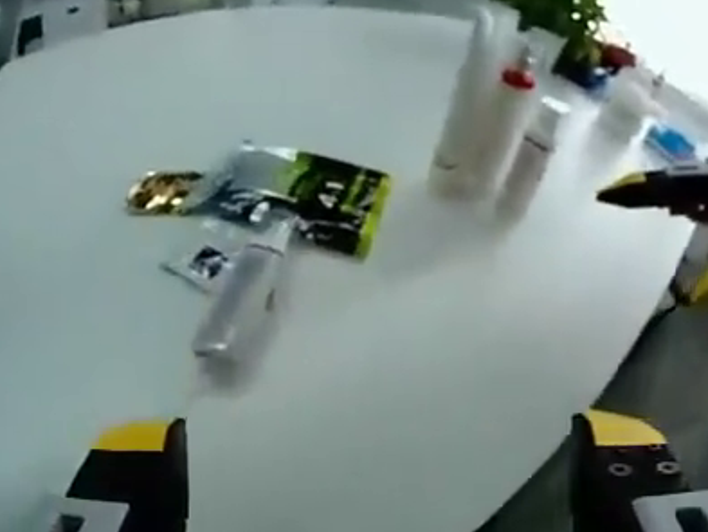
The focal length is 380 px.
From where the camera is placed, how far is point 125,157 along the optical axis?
332mm

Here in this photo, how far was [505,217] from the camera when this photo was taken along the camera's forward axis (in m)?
0.35

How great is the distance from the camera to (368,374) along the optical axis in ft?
0.73

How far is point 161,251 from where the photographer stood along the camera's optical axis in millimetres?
262

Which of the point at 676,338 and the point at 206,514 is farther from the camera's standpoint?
the point at 676,338

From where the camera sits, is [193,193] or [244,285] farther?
[193,193]

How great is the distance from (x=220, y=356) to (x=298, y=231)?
13.0 centimetres

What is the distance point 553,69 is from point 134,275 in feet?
3.89

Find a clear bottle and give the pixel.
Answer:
(240, 294)

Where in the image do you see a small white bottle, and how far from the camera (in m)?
(534, 157), 0.306 m

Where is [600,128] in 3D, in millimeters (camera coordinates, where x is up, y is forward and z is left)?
(294, 660, -531)

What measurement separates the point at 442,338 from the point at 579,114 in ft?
2.39

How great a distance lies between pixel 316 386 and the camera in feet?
0.70

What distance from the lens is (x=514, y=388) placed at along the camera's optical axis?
0.23m

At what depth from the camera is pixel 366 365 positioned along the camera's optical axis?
228 mm

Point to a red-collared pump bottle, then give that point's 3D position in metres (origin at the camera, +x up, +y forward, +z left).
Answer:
[517, 103], at (0.149, 0.306, -0.151)

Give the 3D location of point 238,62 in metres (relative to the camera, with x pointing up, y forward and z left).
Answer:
(0.335, 0.547, 0.194)

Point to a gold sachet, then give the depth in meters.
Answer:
(164,190), 0.305 meters

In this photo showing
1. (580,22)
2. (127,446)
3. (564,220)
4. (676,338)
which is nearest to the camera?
(127,446)

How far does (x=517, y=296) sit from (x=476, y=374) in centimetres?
8.7

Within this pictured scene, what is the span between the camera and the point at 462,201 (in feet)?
1.19

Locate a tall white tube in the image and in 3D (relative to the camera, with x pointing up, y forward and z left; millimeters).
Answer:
(472, 103), at (136, 288, -99)

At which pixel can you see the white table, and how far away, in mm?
(76, 141), 344 mm
